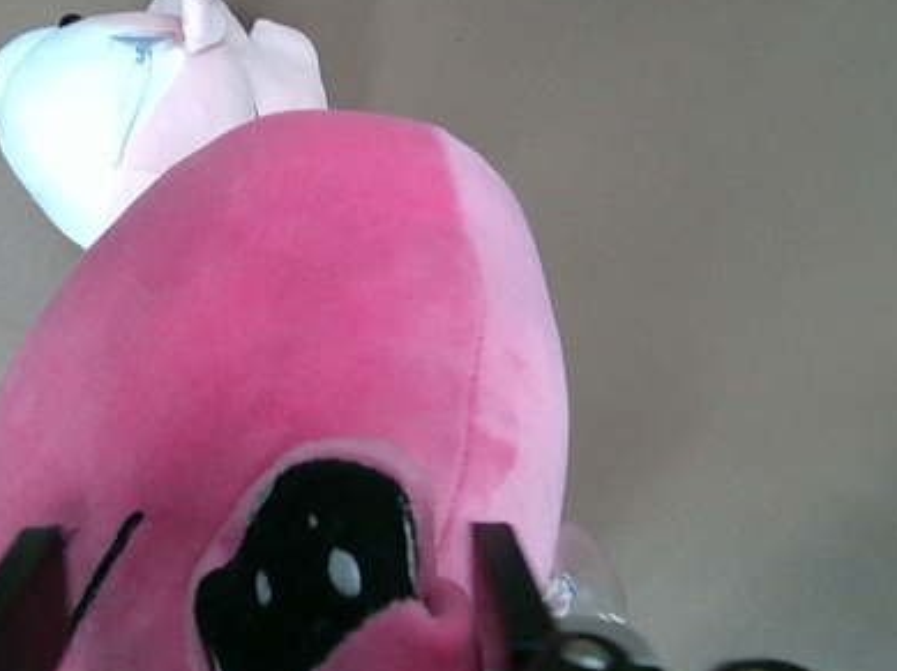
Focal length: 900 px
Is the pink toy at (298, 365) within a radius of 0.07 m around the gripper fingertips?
yes
